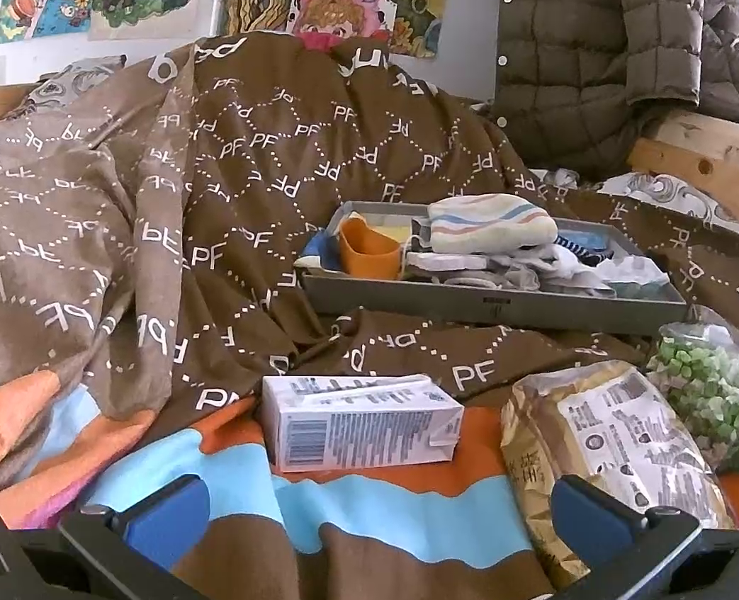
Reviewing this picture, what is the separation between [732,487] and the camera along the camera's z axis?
0.286m

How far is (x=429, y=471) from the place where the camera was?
301mm

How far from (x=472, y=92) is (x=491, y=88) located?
0.171 feet

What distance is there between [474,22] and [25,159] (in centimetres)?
110.1

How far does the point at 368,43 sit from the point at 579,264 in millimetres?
581

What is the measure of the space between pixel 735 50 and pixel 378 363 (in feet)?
3.305

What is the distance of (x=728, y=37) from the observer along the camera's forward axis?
0.793 metres

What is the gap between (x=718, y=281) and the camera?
1.600ft

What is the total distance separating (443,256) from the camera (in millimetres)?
497

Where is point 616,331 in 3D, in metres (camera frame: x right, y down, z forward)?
(0.226, 0.025, 0.448)

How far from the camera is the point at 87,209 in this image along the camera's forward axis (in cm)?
43.4

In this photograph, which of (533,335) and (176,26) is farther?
(176,26)

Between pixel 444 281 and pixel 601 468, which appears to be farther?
pixel 444 281

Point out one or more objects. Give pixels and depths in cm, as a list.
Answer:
- olive jacket (601,20): 84.1 cm
- grey tray (487,310): 45.4 cm
- cream striped sock (491,222): 51.3 cm
- white carton (360,423): 29.2 cm
- golden food bag (608,459): 24.4 cm

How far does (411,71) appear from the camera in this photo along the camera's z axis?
123.4cm

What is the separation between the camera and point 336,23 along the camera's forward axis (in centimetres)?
114.2

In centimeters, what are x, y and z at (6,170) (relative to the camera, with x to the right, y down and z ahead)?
(-40.9, -15.8, 48.5)

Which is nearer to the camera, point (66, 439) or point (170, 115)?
point (66, 439)
